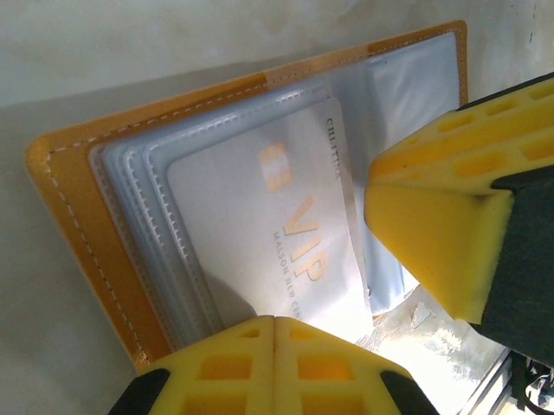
Need depth of the point at <507, 33> from the camera. (Unit: inches) No need to be exact. Around 7 in.
Quick one: depth of the point at <374, 61>, in inches? No need to be exact. Around 4 in.
Could you check which is nearer to the camera, the point at <374, 125> or the point at <64, 73>? The point at <64, 73>.
Calculate the distance from the point at <370, 77> to the point at <507, 33>. (Unit: inches) No need to be exact. Around 5 in.
